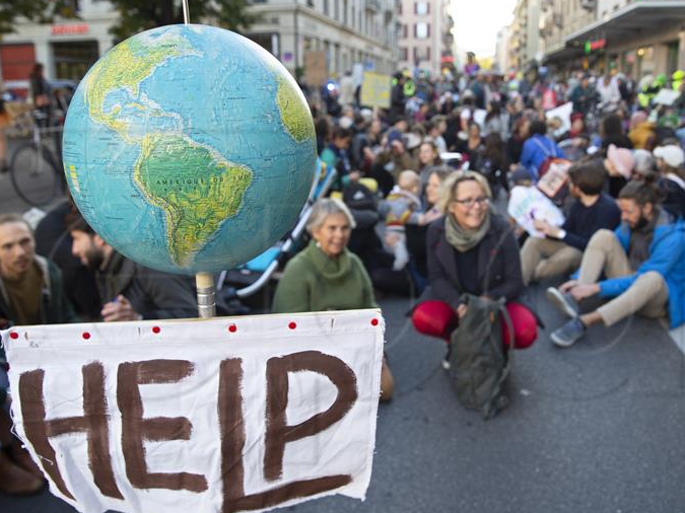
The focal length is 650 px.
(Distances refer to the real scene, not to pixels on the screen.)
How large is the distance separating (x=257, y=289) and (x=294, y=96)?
403 centimetres

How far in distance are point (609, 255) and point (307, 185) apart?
4414mm

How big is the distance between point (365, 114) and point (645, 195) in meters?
10.5

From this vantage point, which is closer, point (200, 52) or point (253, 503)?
point (200, 52)

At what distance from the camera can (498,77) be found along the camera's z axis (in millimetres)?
29957

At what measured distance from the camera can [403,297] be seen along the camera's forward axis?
6177 mm

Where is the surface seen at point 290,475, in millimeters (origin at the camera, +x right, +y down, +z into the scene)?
(-128, 544, 1602)

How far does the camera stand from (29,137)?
1774cm

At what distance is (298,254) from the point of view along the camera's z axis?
397 centimetres

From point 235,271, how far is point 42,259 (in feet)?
5.91

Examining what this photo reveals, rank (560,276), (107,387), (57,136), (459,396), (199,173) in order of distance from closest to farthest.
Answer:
1. (199,173)
2. (107,387)
3. (459,396)
4. (560,276)
5. (57,136)

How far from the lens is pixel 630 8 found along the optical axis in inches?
1029

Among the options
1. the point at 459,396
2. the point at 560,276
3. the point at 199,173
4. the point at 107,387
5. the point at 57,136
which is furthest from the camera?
the point at 57,136

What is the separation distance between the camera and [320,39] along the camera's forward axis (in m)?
41.3

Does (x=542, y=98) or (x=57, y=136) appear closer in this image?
(x=57, y=136)

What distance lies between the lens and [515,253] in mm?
4131

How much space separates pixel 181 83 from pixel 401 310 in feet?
15.5

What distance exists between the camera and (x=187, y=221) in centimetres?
132

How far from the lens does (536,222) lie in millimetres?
5984

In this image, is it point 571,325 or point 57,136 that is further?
point 57,136

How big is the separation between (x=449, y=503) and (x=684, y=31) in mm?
29659

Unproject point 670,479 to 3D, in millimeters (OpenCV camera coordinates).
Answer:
(1587, 1079, 3083)

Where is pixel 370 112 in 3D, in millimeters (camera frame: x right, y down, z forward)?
(713, -3619, 16145)
